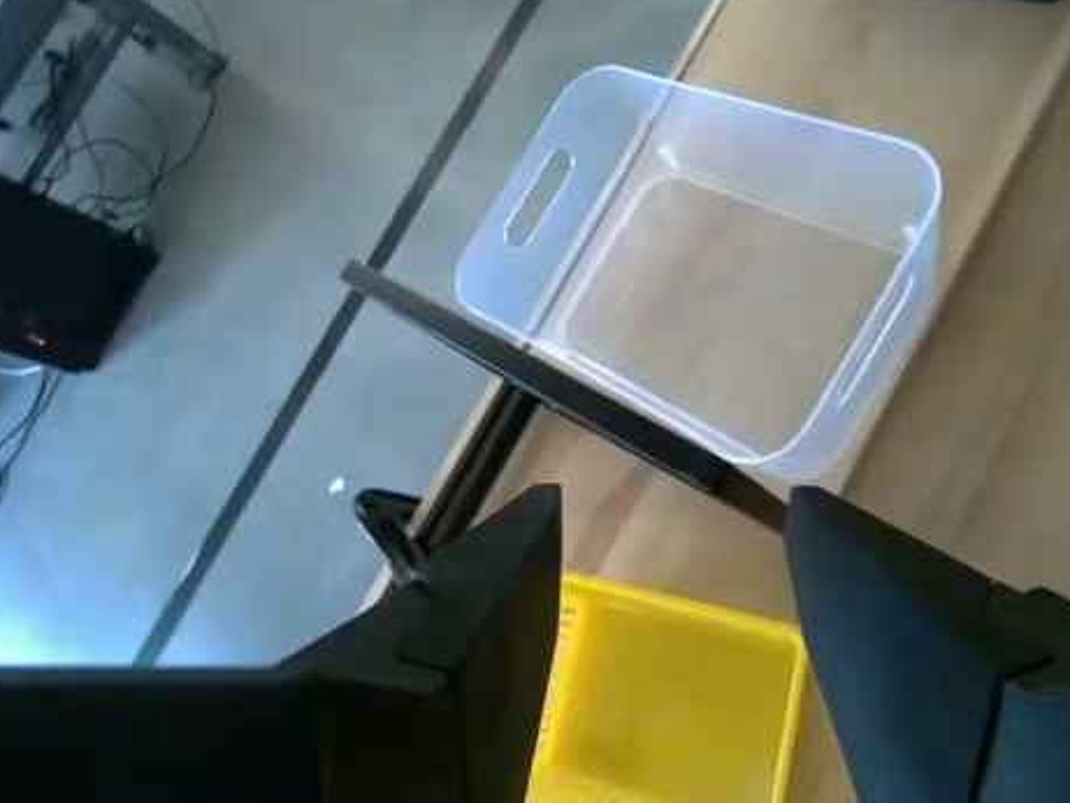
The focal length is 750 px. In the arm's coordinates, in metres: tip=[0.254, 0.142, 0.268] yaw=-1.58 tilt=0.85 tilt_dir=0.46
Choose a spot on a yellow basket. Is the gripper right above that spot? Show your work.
Yellow basket: pixel (678, 674)
Going straight down, the gripper lands at: (933, 639)
Error right in the picture: about -0.129 m
Error up in the picture: about -0.013 m
Picture right, in the arm's axes = (cos(yaw), sin(yaw)) = (cos(-1.58), sin(-1.58)) = (-0.009, -1.000)
Picture up, in the arm's axes = (-sin(yaw), cos(yaw)) = (1.000, -0.009)
Move = error right * picture right + error up * picture up = -0.129 * (-0.009, -1.000) + (-0.013) * (1.000, -0.009) = (-0.012, 0.129) m
New position = tip + move = (0.254, 0.142) + (-0.012, 0.129) = (0.242, 0.271) m
Length of the move = sqrt((-0.012)^2 + 0.129^2) = 0.130 m
Lined up (within 0.02 m)? 0.130 >= 0.02, so no
